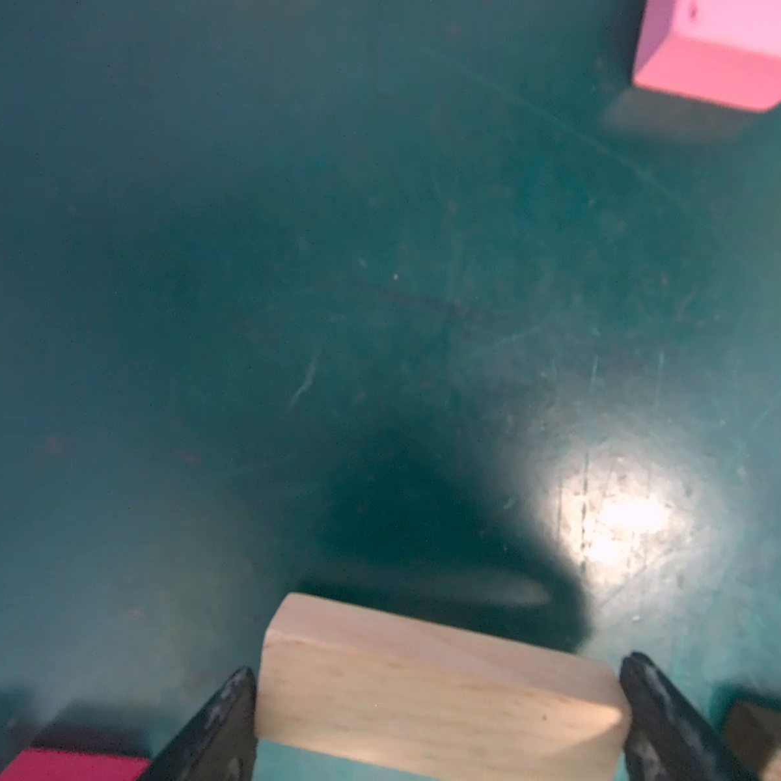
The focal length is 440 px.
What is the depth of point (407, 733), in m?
0.083
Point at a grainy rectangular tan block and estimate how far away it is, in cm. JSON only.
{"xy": [386, 690], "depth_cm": 8.2}
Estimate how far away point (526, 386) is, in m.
0.096
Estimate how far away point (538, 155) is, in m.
0.088
